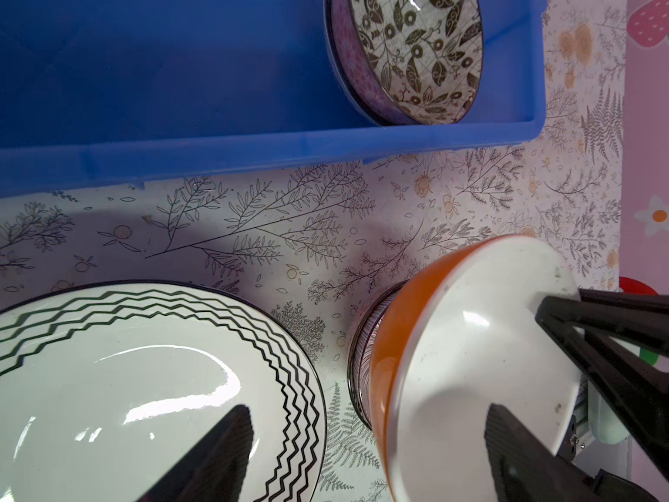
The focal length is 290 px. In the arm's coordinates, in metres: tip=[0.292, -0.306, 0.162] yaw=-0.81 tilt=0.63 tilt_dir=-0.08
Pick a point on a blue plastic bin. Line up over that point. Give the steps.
Blue plastic bin: at (128, 80)
Spot straight below the gripper: (290, 331)
Gap right in the picture ~ -0.081 m
Gap up in the picture ~ 0.142 m
Picture right, in the arm's axes = (cos(yaw), sin(yaw)) = (cos(-0.81), sin(-0.81)) = (0.689, -0.724)
Picture up, in the arm's axes = (-sin(yaw), cos(yaw)) = (0.724, 0.689)
Move = gap right * picture right + gap up * picture up = -0.081 * (0.689, -0.724) + 0.142 * (0.724, 0.689) = (0.047, 0.156) m
Goal = tip + move = (0.292, -0.306) + (0.047, 0.156) = (0.339, -0.150) m
Distance to move = sqrt(0.047**2 + 0.156**2) = 0.163 m
Lined up already (within 0.02 m)? 0.163 >= 0.02, so no
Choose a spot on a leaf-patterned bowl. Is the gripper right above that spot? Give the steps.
Leaf-patterned bowl: at (407, 38)
Spot straight below the gripper: (290, 331)
Gap right in the picture ~ 0.094 m
Gap up in the picture ~ 0.198 m
Picture right, in the arm's axes = (cos(yaw), sin(yaw)) = (cos(-0.81), sin(-0.81)) = (0.689, -0.724)
Picture up, in the arm's axes = (-sin(yaw), cos(yaw)) = (0.724, 0.689)
Move = gap right * picture right + gap up * picture up = 0.094 * (0.689, -0.724) + 0.198 * (0.724, 0.689) = (0.208, 0.068) m
Goal = tip + move = (0.292, -0.306) + (0.208, 0.068) = (0.500, -0.238) m
Distance to move = sqrt(0.208**2 + 0.068**2) = 0.219 m
Lined up (within 0.02 m)? 0.219 >= 0.02, so no
